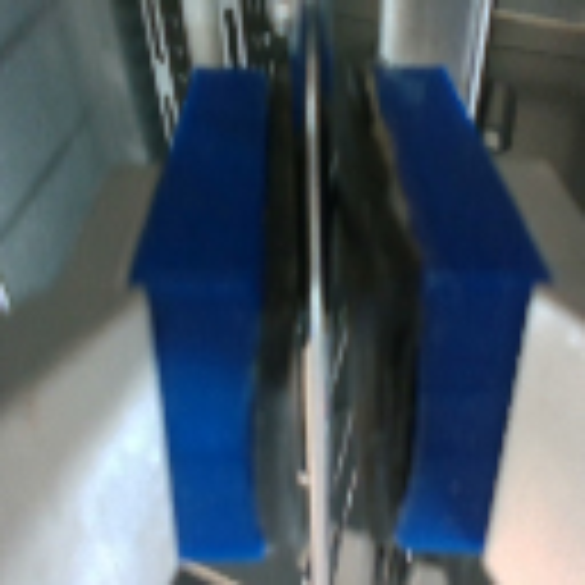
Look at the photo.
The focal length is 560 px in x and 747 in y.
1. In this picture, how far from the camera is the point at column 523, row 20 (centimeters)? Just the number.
23.9
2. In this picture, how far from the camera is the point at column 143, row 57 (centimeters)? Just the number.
17.4
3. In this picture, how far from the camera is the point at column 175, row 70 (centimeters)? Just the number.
17.0
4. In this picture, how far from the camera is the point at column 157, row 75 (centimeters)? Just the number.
17.3
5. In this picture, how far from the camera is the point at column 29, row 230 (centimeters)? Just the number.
13.7
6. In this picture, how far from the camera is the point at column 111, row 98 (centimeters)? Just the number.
16.4
